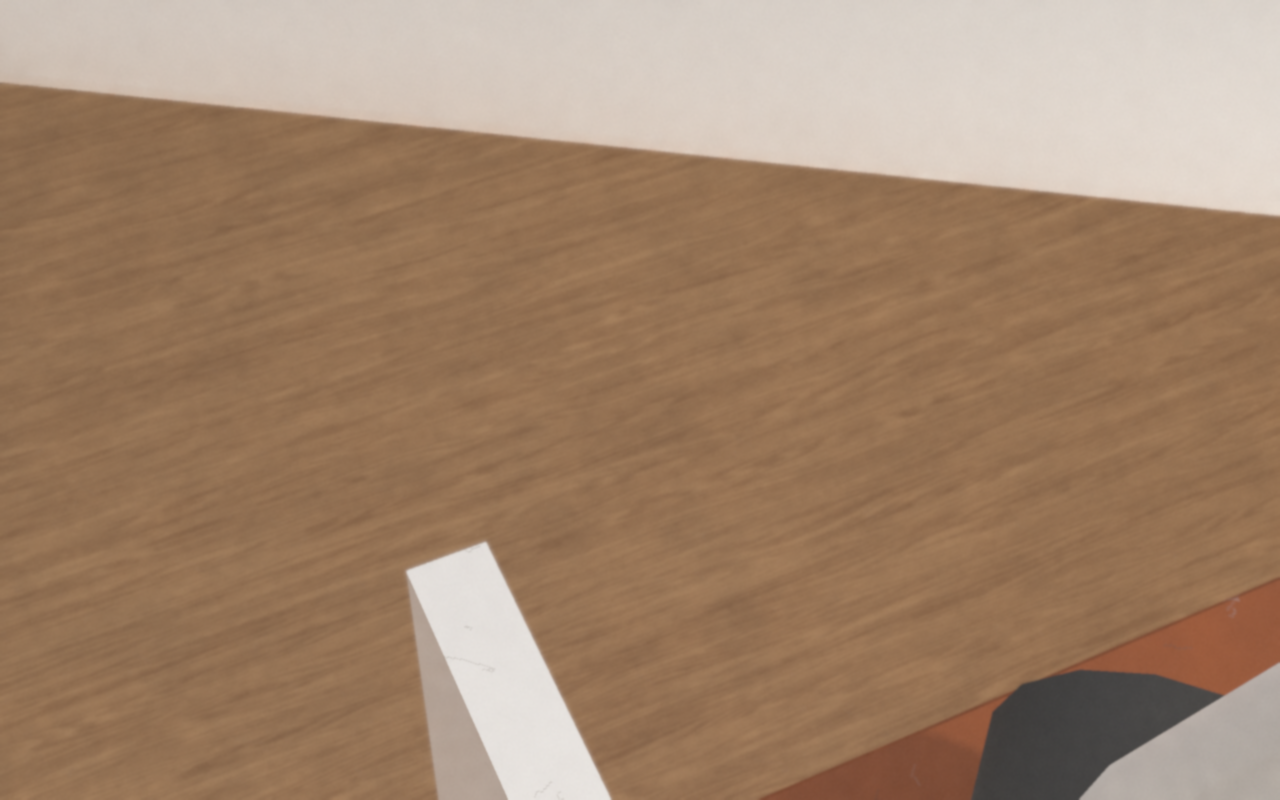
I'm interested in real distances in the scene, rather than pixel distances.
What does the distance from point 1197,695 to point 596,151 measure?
1407 millimetres

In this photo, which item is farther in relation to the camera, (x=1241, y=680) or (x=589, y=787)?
(x=1241, y=680)

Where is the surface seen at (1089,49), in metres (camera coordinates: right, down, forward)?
(0.057, -0.044, 0.220)

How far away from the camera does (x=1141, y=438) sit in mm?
1588

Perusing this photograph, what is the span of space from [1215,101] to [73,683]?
132.4cm

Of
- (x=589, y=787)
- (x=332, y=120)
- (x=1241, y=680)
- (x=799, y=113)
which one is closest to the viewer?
(x=799, y=113)

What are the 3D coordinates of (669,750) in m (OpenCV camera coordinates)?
(0.023, 0.278, 1.382)

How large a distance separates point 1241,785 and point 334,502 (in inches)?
48.04

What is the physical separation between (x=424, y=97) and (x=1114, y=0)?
0.108 m

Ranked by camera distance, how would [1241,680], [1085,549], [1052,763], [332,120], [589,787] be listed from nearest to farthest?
[589,787] → [1052,763] → [1241,680] → [1085,549] → [332,120]

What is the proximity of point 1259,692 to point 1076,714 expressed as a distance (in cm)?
8.0

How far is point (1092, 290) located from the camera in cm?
169.9

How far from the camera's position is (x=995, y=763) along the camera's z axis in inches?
18.20

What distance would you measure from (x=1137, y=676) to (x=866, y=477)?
110.6 cm

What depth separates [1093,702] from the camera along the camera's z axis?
0.448 metres

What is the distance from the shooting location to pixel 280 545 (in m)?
1.490

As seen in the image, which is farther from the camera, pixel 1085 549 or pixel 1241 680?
pixel 1085 549

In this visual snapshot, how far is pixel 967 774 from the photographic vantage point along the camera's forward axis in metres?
0.589

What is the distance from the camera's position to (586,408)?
5.219 ft

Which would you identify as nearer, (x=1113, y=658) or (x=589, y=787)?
(x=589, y=787)

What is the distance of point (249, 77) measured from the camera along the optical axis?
0.283 meters

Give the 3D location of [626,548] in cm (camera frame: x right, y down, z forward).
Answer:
(-1.2, 12.8, 149.8)

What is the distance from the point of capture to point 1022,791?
0.443m
